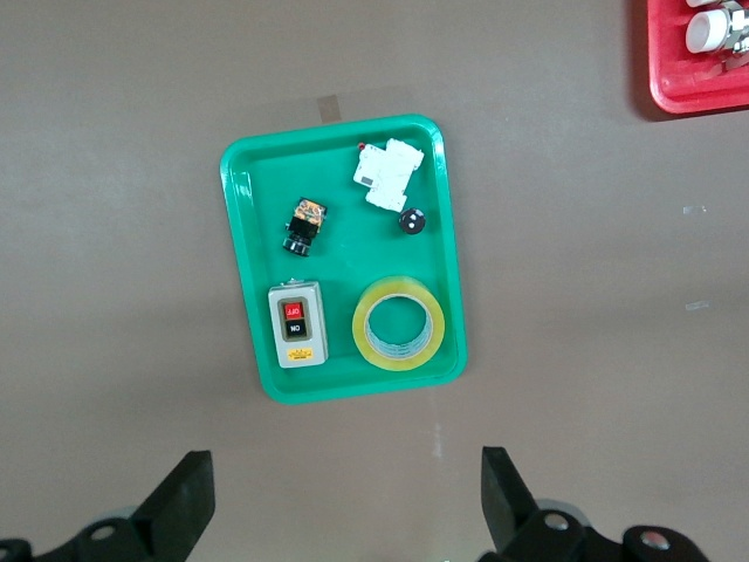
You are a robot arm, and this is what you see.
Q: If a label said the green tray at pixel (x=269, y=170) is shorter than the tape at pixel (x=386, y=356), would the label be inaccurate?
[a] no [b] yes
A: b
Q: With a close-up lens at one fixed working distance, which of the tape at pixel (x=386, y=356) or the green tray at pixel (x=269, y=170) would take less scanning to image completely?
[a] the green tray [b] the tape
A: b
